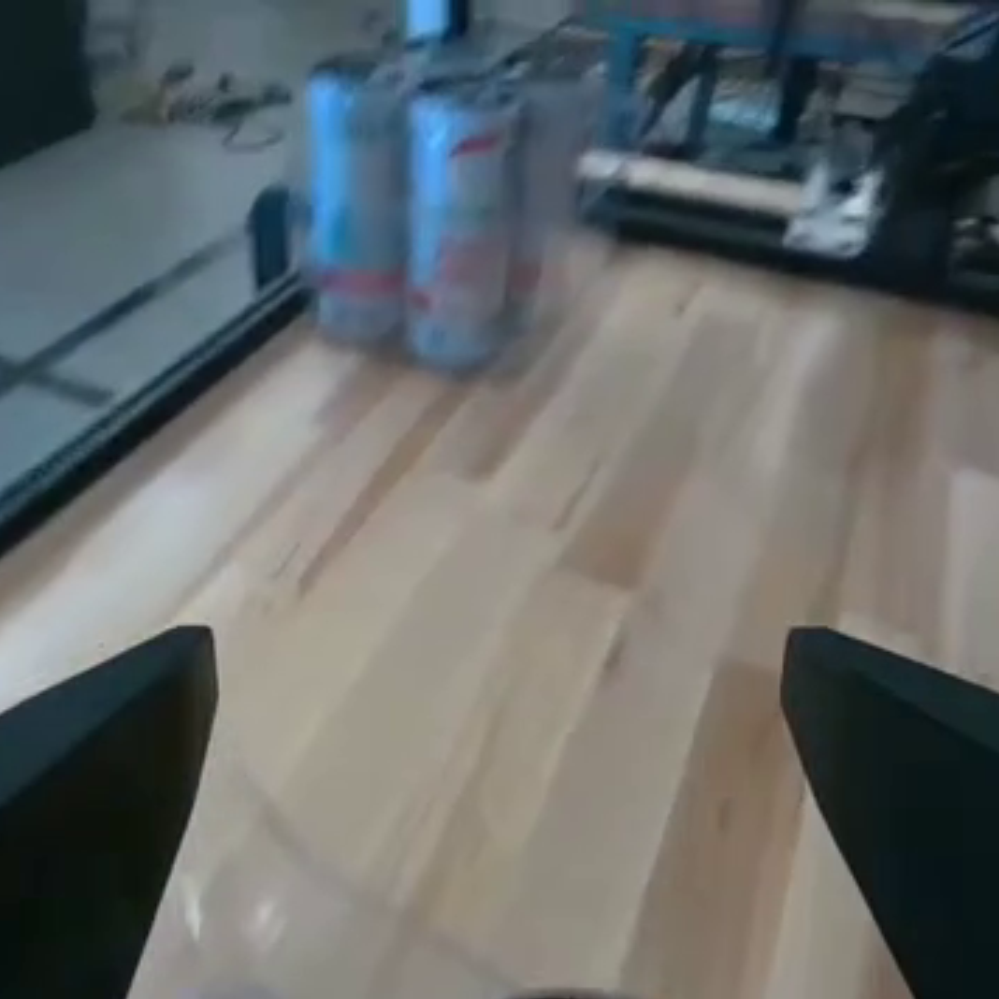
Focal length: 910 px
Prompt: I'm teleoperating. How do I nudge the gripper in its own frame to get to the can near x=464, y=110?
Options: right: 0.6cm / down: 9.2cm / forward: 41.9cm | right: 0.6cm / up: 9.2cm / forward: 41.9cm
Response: right: 0.6cm / up: 9.2cm / forward: 41.9cm

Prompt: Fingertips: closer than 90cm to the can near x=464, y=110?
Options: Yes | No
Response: Yes

